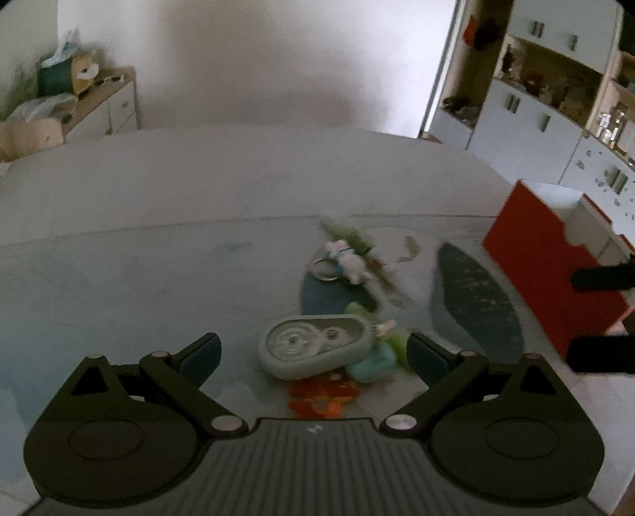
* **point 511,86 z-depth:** 160.5 centimetres.
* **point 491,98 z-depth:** 182.7 centimetres.
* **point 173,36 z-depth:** 69.7 centimetres.
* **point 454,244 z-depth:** 33.0 centimetres.
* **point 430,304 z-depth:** 25.7 centimetres.
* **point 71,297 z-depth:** 19.6 centimetres.
